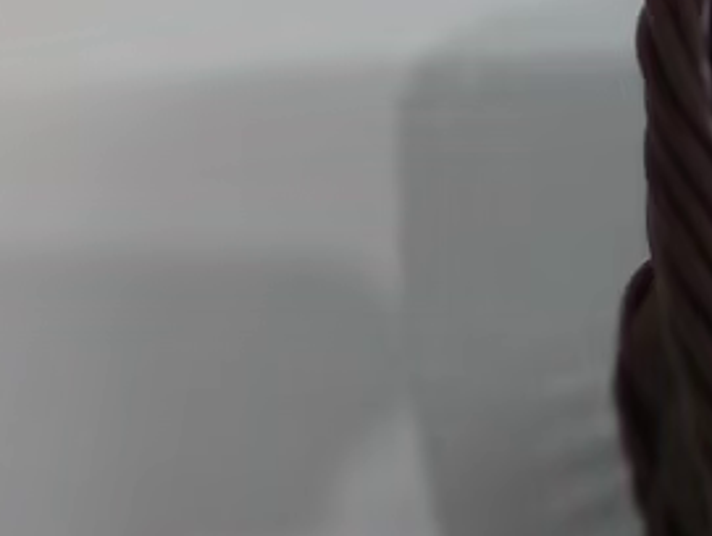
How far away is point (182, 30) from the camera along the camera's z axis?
317 millimetres

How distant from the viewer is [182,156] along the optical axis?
0.31 m

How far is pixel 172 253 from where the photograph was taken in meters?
0.30

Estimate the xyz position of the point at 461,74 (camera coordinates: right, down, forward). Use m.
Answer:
(0.021, -0.039, 0.324)

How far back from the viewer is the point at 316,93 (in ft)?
1.04

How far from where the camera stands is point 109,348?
29.0 cm

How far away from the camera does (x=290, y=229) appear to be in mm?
305

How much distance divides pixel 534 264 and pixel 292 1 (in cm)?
7.2

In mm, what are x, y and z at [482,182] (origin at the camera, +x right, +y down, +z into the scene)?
(25, -17, 315)

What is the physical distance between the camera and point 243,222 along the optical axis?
11.95 inches

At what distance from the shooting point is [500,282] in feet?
1.01

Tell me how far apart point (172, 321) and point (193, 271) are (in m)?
0.01

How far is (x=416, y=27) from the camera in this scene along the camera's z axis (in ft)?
1.07

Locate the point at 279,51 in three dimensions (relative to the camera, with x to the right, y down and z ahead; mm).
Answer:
(-15, -43, 319)

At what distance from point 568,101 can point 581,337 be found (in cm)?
5.1
